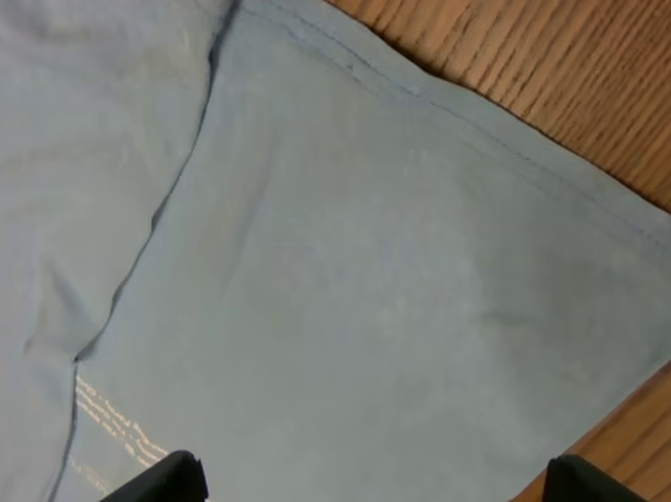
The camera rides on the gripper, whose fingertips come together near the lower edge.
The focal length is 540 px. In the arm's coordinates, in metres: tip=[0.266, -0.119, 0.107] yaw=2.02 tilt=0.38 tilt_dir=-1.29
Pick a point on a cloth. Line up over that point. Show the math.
Cloth: pixel (266, 264)
Where the gripper would land: (489, 274)
Offset right in the image ≈ -0.097 m
Offset up in the image ≈ -0.010 m
Image right, in the arm's axes = (cos(yaw), sin(yaw)) = (cos(2.02), sin(2.02)) = (-0.434, 0.901)
Image up, in the arm's axes = (-sin(yaw), cos(yaw)) = (-0.901, -0.434)
Move = offset right × image right + offset up × image up = -0.097 × (-0.434, 0.901) + (-0.010) × (-0.901, -0.434) = (0.051, -0.083) m
New position = tip + move = (0.266, -0.119) + (0.051, -0.083) = (0.317, -0.202) m
Length of the move = √(0.051² + (-0.083)²) = 0.097 m
Lined up before the move (within 0.02 m)? 0.097 ≥ 0.02, so no
